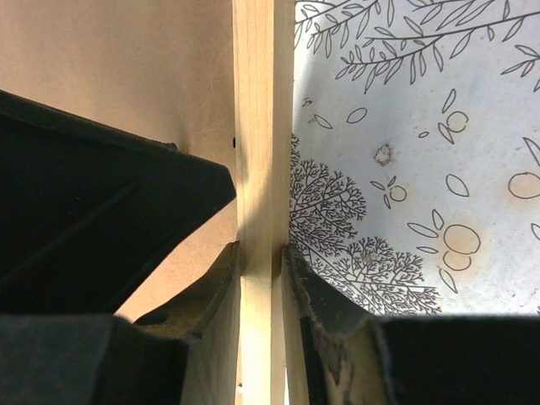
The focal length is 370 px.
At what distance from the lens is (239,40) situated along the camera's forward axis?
0.390ft

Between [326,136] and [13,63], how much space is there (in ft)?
0.597

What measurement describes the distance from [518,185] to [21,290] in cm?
13.3

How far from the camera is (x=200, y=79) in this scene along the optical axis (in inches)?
5.51

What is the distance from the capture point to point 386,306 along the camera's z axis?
0.455ft

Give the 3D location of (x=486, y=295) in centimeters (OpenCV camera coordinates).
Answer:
(7.1, 3.1, 11.9)

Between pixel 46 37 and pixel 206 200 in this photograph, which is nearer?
pixel 206 200

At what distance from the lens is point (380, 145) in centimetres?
12.2

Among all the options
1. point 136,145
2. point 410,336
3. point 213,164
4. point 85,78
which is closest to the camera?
point 410,336

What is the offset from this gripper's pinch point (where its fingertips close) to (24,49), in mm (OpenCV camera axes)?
(-125, -100, 39)

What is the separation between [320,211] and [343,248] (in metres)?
0.017

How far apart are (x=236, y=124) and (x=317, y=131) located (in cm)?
2.9

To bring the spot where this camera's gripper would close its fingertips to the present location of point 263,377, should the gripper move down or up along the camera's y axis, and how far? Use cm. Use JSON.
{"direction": "down", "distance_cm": 5.6}

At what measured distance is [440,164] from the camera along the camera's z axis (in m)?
0.115

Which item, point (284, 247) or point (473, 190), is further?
point (284, 247)

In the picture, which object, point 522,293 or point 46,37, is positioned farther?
point 46,37

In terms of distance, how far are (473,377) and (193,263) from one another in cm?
15.6

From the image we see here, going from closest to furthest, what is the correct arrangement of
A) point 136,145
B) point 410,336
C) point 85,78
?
point 410,336, point 136,145, point 85,78

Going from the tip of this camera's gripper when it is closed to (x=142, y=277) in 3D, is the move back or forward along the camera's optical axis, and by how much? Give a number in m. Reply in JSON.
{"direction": "back", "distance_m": 0.046}

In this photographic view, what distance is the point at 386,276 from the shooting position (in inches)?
5.31

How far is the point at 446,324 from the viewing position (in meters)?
0.033

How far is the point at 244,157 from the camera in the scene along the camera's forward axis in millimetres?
130

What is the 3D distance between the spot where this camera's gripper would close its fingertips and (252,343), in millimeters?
40

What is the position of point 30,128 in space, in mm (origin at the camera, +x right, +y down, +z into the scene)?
(-51, -16, 77)

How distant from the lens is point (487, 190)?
0.111m

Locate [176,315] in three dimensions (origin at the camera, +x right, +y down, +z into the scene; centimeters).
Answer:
(-2.0, 2.4, 7.6)

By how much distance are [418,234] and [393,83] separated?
50 mm
